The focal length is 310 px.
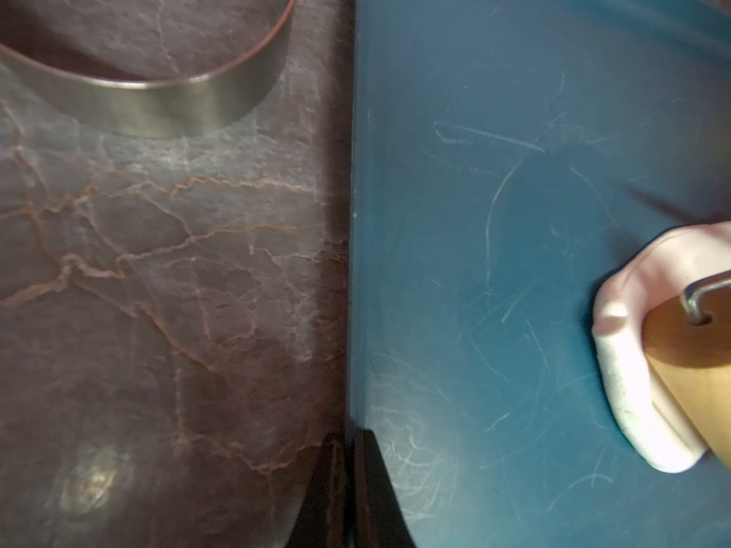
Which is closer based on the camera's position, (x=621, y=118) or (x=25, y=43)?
(x=25, y=43)

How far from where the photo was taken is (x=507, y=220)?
4.71 inches

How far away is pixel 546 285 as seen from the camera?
4.91 inches

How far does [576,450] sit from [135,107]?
0.180m

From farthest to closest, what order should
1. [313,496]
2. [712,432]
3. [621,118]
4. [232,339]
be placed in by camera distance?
[621,118], [712,432], [232,339], [313,496]

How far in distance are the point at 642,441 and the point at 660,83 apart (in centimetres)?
15.5

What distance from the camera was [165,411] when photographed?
0.273 ft

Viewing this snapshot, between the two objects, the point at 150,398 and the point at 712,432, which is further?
the point at 712,432

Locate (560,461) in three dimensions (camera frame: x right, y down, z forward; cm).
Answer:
(7.4, 6.8, 12.3)

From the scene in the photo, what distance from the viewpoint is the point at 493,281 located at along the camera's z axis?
0.116 m

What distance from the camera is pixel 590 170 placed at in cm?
13.6

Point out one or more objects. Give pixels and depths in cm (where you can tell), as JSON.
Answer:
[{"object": "blue tray", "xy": [483, 236], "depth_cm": 11.6}, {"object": "wooden roller drum", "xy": [730, 380]}, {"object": "dough", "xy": [627, 380], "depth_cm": 12.6}, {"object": "metal ring cutter", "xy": [180, 104]}]

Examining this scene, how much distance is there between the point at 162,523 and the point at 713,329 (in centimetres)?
18.9

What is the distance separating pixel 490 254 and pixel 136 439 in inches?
4.88

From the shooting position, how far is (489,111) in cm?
11.9

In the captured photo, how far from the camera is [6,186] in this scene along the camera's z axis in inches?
2.83

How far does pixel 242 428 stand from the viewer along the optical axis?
90mm

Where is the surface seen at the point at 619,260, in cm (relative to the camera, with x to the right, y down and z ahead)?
(10.9, -0.6, 13.9)
